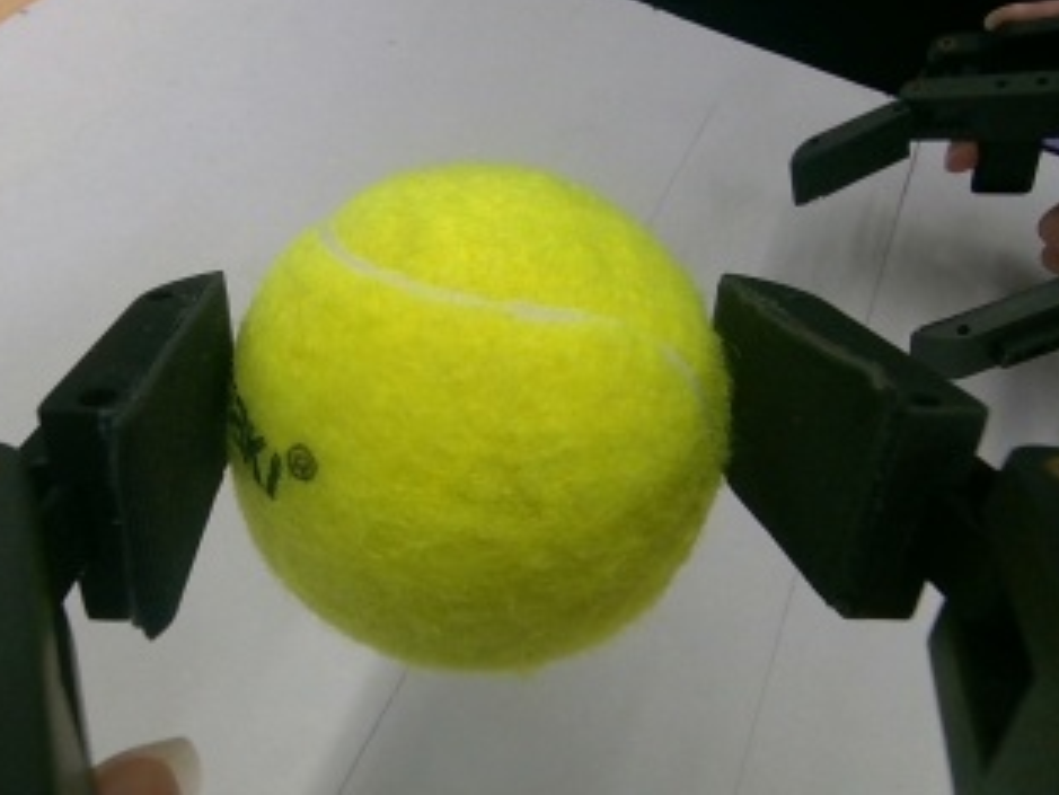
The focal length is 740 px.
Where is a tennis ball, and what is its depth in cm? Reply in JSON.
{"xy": [478, 407], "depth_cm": 6.6}
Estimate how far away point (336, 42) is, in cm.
35.2
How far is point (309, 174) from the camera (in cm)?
30.2
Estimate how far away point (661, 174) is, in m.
0.327
